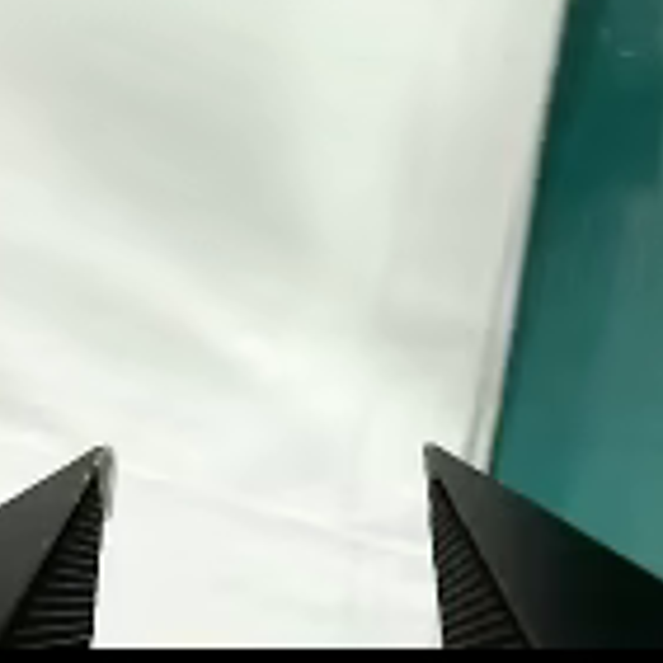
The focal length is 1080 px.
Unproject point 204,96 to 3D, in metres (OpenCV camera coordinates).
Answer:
(-0.026, -0.049, 0.220)

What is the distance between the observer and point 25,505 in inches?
5.50

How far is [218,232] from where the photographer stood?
0.766ft

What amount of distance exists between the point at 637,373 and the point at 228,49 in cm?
11.1

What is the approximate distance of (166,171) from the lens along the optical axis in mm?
228

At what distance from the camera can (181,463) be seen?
26.1 centimetres

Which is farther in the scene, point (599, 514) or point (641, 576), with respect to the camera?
point (599, 514)

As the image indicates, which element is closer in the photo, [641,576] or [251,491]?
[641,576]

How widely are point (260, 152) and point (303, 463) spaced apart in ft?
0.252

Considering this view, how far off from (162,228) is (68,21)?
0.157 feet

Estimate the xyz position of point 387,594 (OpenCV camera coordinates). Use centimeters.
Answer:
(1.4, 6.6, 27.3)

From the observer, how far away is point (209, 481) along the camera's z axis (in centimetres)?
26.3

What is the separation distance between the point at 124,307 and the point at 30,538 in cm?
11.8

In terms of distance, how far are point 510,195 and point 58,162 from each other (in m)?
0.095

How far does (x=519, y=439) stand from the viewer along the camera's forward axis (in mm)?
250

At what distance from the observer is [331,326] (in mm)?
241

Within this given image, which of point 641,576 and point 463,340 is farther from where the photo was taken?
point 463,340

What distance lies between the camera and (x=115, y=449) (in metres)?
0.260

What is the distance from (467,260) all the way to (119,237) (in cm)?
7.6

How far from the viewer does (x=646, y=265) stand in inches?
8.97

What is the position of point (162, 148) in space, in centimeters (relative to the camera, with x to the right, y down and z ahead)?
(-3.6, -3.9, 22.6)
